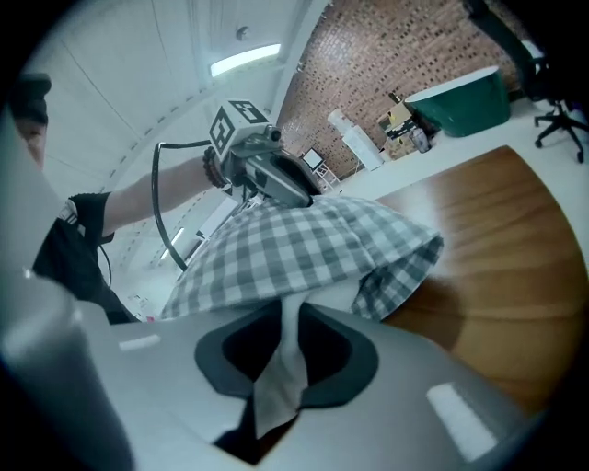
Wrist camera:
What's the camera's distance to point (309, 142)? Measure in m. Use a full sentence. From where the picture was taken, point (309, 142) is about 2.96 m away.
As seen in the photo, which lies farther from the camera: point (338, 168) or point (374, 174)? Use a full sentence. In terms of distance to the camera, between point (338, 168) and point (374, 174) the larger belongs to point (338, 168).
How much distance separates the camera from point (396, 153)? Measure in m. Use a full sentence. Judging by eye, point (396, 153) is 1.69 m from the camera.
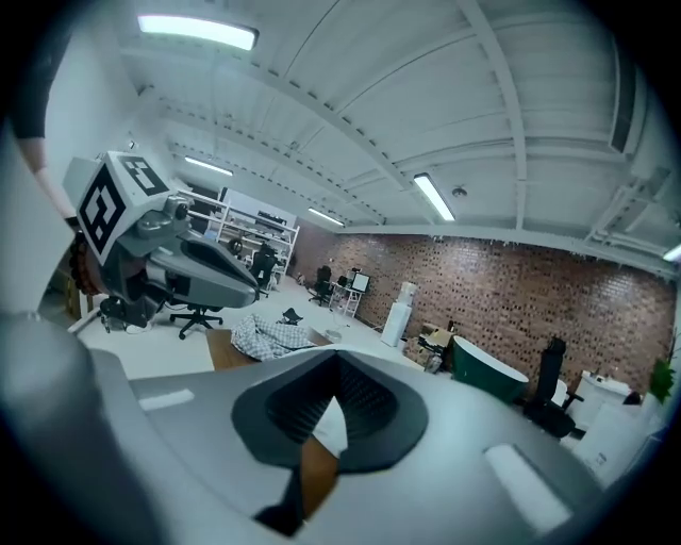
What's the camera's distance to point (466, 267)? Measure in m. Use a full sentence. From where the picture was taken, point (466, 267) is about 2.54 m away.
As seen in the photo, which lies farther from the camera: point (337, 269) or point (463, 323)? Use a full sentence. In terms of distance to the camera, between point (337, 269) and point (463, 323) the larger belongs to point (337, 269).
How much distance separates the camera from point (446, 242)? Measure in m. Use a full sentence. Judging by eye, point (446, 242) is 2.99 m from the camera.
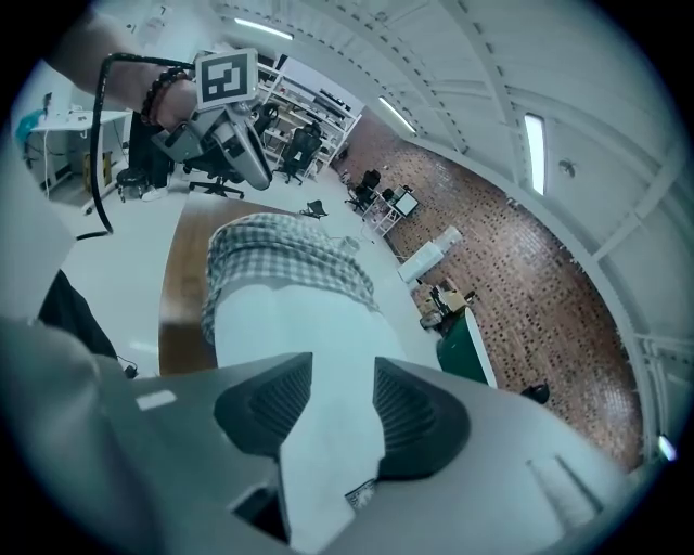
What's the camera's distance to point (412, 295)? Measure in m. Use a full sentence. From where the picture was taken, point (412, 295) is about 2.64 m away.
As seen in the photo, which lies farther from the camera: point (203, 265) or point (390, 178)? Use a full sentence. In terms of distance to the camera, between point (203, 265) and point (390, 178) the larger belongs to point (390, 178).
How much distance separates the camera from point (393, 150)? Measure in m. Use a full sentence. Judging by eye, point (393, 150) is 4.11 m from the camera.
